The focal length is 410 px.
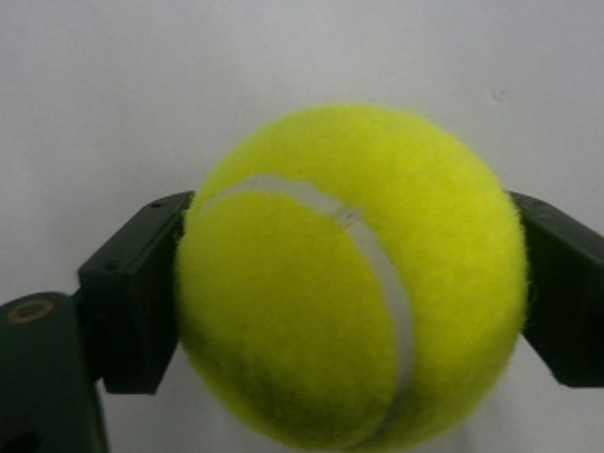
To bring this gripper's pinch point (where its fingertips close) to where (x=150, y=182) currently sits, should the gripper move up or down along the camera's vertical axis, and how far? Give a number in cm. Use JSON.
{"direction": "up", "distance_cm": 1.9}

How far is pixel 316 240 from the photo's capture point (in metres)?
0.059

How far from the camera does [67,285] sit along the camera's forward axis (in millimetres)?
119

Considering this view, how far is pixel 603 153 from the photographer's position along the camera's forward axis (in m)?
0.117

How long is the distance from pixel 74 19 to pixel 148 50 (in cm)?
2.3

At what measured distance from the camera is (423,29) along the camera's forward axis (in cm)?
11.8

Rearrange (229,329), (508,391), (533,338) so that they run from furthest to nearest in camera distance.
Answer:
(508,391) → (533,338) → (229,329)

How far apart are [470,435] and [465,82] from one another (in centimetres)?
10.2

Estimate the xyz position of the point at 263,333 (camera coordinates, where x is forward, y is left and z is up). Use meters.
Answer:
(0.061, 0.006, -0.016)

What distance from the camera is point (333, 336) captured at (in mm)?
59

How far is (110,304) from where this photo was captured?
6.9 centimetres

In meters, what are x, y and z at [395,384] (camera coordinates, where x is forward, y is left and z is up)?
(0.061, -0.014, -0.023)

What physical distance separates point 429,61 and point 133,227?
0.304ft

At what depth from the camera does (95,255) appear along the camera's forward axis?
74 mm

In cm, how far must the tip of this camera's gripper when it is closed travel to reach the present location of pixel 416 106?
4.7

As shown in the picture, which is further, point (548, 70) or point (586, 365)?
point (548, 70)

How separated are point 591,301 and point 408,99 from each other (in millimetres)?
73

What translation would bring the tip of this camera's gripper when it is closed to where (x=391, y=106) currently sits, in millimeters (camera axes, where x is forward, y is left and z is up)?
(6, -14, 41)

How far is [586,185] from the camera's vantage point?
0.385ft

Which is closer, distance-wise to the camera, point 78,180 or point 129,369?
point 129,369

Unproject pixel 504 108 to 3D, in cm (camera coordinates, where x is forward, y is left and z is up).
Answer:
(11.8, -5.9, 3.4)

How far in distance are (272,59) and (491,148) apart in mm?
69

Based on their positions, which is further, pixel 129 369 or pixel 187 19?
pixel 187 19

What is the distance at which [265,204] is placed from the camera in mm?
62

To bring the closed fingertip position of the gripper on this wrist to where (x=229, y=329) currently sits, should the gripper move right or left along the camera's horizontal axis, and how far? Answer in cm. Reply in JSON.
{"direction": "left", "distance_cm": 2.3}

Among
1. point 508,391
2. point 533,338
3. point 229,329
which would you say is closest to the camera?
point 229,329
